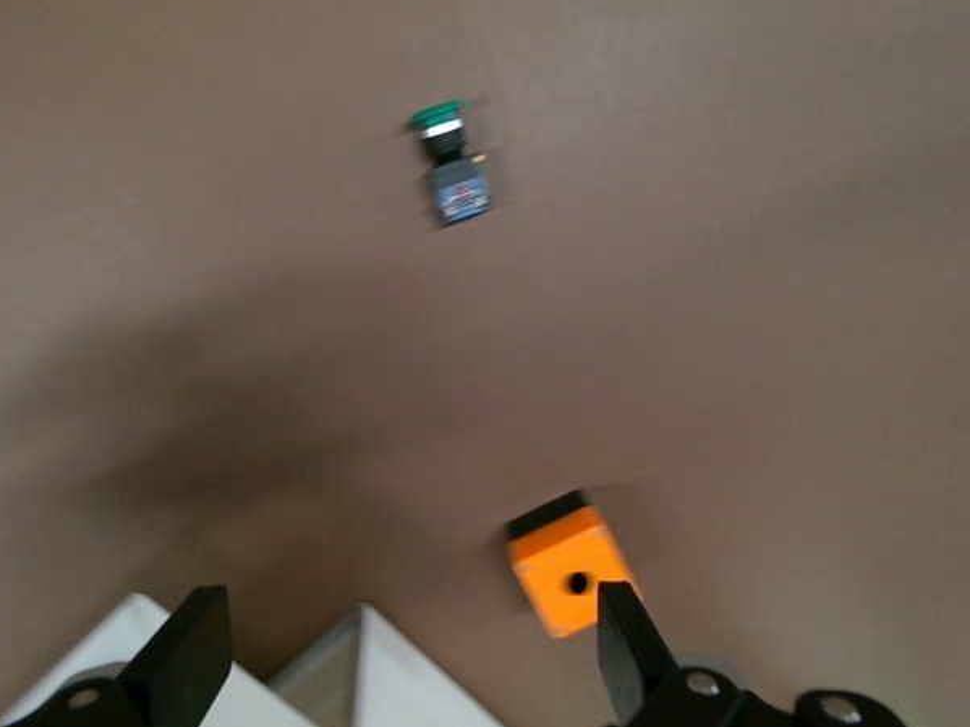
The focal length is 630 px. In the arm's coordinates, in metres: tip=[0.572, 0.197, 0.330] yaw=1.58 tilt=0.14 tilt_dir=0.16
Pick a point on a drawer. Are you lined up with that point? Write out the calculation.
Drawer: at (368, 688)
Where the gripper would land: (427, 333)
Gap right in the image: about -0.048 m
Gap up in the image: about -0.241 m
Image right, in the arm's axes = (cos(yaw), sin(yaw)) = (cos(1.58), sin(1.58)) = (-0.009, 1.000)
Image up, in the arm's axes = (-sin(yaw), cos(yaw)) = (-1.000, -0.009)
Move = gap right * image right + gap up * image up = -0.048 * (-0.009, 1.000) + (-0.241) * (-1.000, -0.009) = (0.241, -0.046) m
New position = tip + move = (0.572, 0.197) + (0.241, -0.046) = (0.813, 0.151) m
Length of the move = sqrt(0.241^2 + (-0.046)^2) = 0.245 m
Lined up (within 0.02 m)? 0.245 >= 0.02, so no
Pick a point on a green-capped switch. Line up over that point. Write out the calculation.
Green-capped switch: at (452, 161)
Where the gripper would land: (427, 333)
Gap right in the image: about 0.020 m
Gap up in the image: about 0.127 m
Image right, in the arm's axes = (cos(yaw), sin(yaw)) = (cos(1.58), sin(1.58)) = (-0.009, 1.000)
Image up, in the arm's axes = (-sin(yaw), cos(yaw)) = (-1.000, -0.009)
Move = gap right * image right + gap up * image up = 0.020 * (-0.009, 1.000) + 0.127 * (-1.000, -0.009) = (-0.127, 0.019) m
New position = tip + move = (0.572, 0.197) + (-0.127, 0.019) = (0.445, 0.216) m
Length of the move = sqrt((-0.127)^2 + 0.019^2) = 0.128 m
Lined up to begin with (within 0.02 m)? 0.128 >= 0.02, so no
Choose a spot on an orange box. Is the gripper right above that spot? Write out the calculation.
Orange box: at (569, 575)
Where the gripper would land: (427, 333)
Gap right in the image: about 0.106 m
Gap up in the image: about -0.185 m
Image right, in the arm's axes = (cos(yaw), sin(yaw)) = (cos(1.58), sin(1.58)) = (-0.009, 1.000)
Image up, in the arm's axes = (-sin(yaw), cos(yaw)) = (-1.000, -0.009)
Move = gap right * image right + gap up * image up = 0.106 * (-0.009, 1.000) + (-0.185) * (-1.000, -0.009) = (0.184, 0.108) m
New position = tip + move = (0.572, 0.197) + (0.184, 0.108) = (0.756, 0.305) m
Length of the move = sqrt(0.184^2 + 0.108^2) = 0.213 m
Lined up (within 0.02 m)? 0.213 >= 0.02, so no
